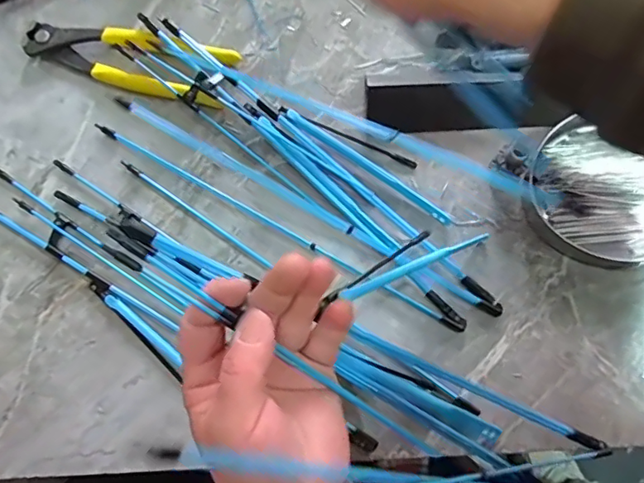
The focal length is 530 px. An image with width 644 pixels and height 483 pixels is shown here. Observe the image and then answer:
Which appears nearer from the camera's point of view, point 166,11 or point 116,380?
point 116,380

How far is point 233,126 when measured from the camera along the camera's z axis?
1.347ft

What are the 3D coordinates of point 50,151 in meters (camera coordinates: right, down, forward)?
(-0.206, -0.068, 0.407)

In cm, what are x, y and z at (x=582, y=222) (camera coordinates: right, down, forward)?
(18.8, -1.4, 38.5)

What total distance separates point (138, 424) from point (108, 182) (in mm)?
175

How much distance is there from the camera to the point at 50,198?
1.296 feet

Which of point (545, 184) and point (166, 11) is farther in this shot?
point (166, 11)

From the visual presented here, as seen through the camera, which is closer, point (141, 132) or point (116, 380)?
point (116, 380)

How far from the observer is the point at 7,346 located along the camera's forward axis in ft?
1.224

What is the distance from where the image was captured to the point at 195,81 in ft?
1.289

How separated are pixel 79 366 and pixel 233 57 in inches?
10.01

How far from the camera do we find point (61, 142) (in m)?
0.409

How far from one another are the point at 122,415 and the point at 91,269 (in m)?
0.104

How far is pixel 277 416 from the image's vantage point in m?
0.236

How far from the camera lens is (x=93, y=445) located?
14.04 inches

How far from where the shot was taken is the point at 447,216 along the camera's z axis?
0.391 meters

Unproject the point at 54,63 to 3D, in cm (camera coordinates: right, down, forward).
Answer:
(-21.2, -14.1, 42.4)

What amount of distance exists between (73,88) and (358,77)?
8.80 inches

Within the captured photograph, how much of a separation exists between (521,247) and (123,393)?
11.72 inches

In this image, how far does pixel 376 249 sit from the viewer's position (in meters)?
0.372

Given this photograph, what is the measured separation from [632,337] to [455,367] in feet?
0.415
